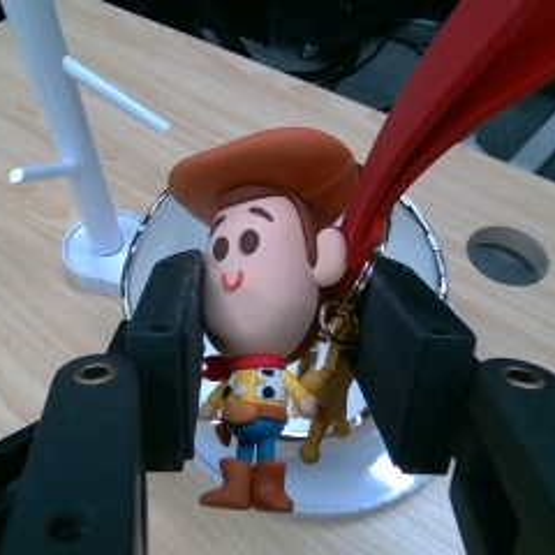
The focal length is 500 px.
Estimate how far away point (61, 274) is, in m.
0.325
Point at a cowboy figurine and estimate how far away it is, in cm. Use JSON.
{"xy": [267, 186], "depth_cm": 9.6}
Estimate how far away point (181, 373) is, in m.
0.075
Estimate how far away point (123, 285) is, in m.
0.206
